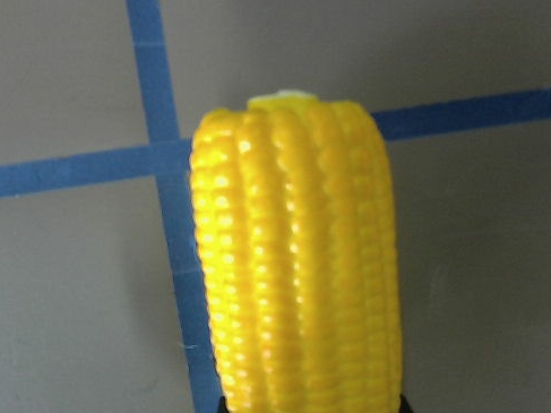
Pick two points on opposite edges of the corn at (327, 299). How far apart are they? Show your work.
Real size: about 4.6 cm
Opposite edges: (209, 309), (397, 294)
Size in the image = sqrt((397 - 209)^2 + (309 - 294)^2) = 189 px
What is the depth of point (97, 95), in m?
0.162
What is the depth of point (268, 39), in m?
0.162
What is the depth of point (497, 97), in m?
0.166
